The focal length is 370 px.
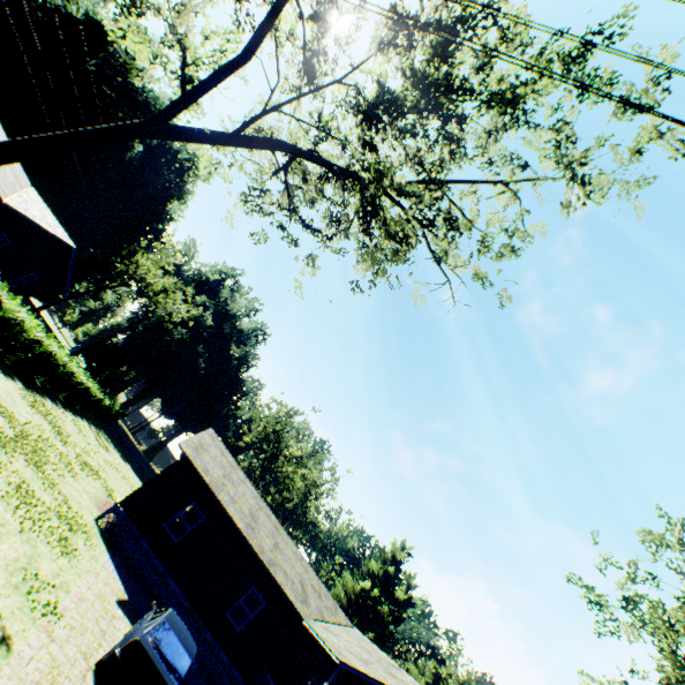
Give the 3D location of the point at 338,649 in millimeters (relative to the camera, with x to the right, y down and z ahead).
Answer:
(-176, 12192, 14386)

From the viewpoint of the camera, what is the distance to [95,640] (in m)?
9.29

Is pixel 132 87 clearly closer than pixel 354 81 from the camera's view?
No

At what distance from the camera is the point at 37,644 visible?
23.5ft

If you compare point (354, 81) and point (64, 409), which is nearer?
point (354, 81)

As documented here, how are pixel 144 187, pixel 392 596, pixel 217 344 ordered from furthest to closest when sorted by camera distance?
pixel 217 344, pixel 144 187, pixel 392 596

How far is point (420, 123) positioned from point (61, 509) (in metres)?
18.9

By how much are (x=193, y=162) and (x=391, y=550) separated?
79994 mm

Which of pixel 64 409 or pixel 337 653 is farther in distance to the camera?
pixel 64 409

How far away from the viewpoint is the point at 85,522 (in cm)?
1466

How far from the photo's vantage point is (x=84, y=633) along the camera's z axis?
29.7 ft

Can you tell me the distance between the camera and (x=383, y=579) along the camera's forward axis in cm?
5651

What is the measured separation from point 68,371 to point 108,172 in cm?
3879

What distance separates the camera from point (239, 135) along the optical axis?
12.2 metres

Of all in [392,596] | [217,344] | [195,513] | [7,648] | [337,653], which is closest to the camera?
[7,648]

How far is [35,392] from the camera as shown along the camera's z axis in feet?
72.0

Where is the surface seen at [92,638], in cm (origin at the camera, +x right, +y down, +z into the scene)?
(-642, 760, 926)

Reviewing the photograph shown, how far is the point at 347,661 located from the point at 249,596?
544 inches

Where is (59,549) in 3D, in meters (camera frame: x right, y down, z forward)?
(-8.52, 6.23, 10.88)

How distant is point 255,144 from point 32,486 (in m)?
13.8

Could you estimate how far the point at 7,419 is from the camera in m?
14.2

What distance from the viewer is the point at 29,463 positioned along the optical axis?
1316 centimetres

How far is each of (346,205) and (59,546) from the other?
16225mm
